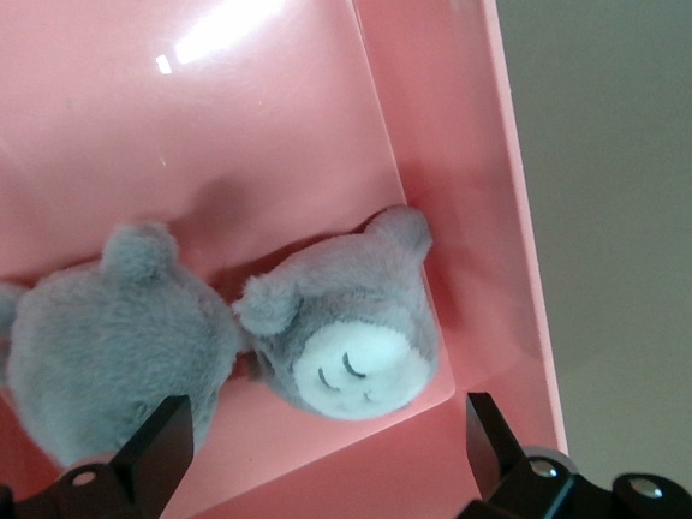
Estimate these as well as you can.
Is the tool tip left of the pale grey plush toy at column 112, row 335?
No
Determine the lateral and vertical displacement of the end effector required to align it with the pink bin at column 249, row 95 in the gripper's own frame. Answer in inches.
Aligning the claw with the pink bin at column 249, row 95 in gripper coordinates takes 1.5 in to the left and 4.5 in up.
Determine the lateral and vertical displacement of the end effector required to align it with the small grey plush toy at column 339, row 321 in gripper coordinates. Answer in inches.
Go 0.1 in to the right and 1.0 in up.
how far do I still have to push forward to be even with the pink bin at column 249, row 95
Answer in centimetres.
Around 5.4 cm to go.
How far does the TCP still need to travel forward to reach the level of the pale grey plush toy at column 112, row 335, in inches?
Approximately 0.3 in.
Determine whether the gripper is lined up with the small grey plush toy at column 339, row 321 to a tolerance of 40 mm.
Yes
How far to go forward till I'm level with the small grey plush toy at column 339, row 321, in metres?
0.010 m forward.
